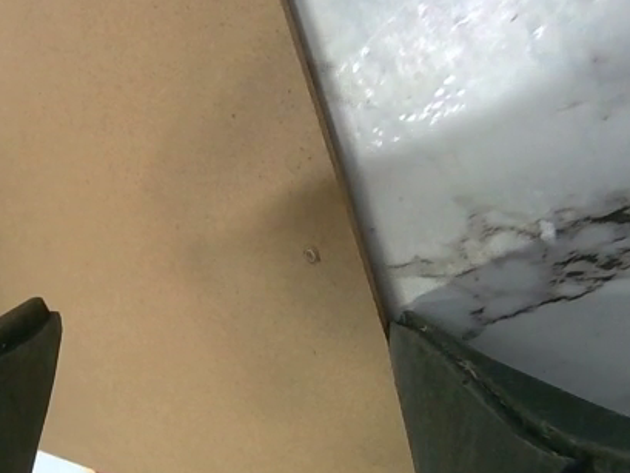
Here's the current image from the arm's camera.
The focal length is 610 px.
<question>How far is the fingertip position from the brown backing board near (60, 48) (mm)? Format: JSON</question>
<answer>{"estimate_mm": 107}</answer>
